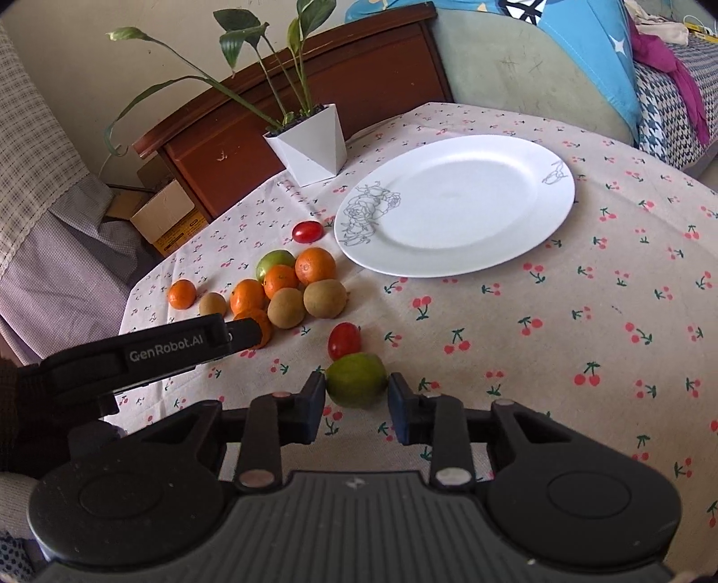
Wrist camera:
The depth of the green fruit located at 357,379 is 140 mm.
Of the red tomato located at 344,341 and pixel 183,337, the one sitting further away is the red tomato located at 344,341.
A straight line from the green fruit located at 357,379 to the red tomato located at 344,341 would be 54 mm long.
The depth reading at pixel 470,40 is 355 mm.
